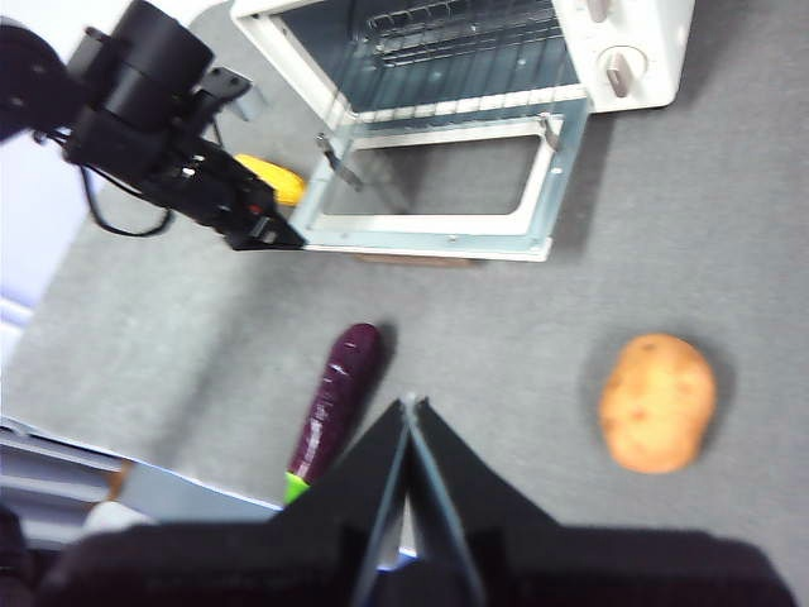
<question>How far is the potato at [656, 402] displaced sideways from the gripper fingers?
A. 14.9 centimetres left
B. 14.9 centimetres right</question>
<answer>B</answer>
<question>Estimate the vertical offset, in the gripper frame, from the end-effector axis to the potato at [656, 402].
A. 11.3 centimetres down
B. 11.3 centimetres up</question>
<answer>A</answer>
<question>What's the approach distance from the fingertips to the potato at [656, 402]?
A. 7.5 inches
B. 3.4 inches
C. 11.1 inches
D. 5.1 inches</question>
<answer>A</answer>
